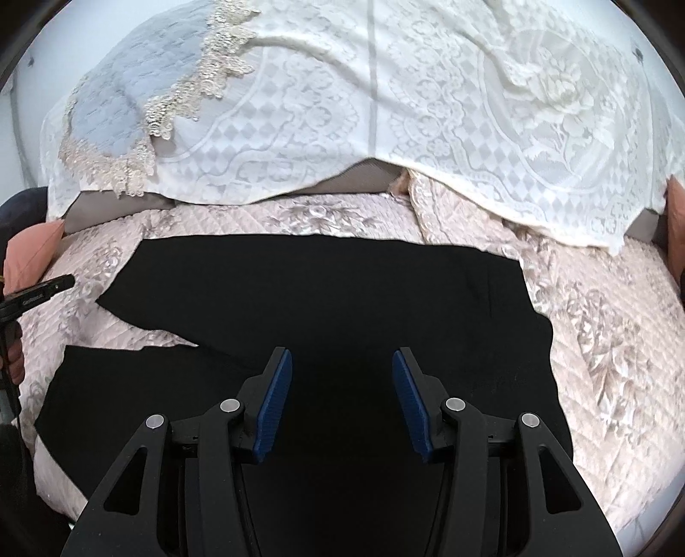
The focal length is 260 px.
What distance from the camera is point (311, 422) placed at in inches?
6.91

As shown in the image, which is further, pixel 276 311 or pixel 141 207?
pixel 141 207

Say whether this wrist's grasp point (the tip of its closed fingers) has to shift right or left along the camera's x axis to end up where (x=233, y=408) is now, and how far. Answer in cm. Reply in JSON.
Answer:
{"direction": "left", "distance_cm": 3.6}

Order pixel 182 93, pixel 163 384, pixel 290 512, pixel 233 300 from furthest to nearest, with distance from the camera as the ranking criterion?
1. pixel 182 93
2. pixel 233 300
3. pixel 163 384
4. pixel 290 512

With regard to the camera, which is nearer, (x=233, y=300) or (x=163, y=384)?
(x=163, y=384)

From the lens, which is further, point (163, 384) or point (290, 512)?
point (163, 384)

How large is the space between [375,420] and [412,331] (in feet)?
0.27

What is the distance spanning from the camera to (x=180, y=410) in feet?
0.60

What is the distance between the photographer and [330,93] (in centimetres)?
34.2

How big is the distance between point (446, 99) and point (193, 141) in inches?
18.02

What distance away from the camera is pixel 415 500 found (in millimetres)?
129

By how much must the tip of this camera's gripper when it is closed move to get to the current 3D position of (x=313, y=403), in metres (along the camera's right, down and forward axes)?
(-0.022, 0.051, 0.056)

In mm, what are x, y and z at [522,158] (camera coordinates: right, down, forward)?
(341, -241, 363)

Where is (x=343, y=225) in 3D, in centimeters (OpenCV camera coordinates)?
(0.4, -9.0, 37.7)

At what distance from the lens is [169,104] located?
1.132ft

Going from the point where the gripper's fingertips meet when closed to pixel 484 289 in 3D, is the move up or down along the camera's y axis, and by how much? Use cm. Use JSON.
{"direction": "up", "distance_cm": 3.4}

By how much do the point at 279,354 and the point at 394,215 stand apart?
12.93 inches

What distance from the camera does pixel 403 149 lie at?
0.37 meters

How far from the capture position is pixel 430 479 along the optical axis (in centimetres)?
13.7

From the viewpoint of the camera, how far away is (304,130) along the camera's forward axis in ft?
1.23

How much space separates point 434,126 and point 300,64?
0.25 metres

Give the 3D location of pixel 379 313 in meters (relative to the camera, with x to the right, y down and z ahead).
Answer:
(0.034, 0.023, 0.235)

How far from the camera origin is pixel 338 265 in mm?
279

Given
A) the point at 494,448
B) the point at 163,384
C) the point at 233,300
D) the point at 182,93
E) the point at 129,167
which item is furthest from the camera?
the point at 129,167

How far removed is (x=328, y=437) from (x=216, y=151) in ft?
1.57

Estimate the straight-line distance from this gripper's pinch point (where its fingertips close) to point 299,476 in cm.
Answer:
10.1

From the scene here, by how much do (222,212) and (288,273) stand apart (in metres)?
0.26
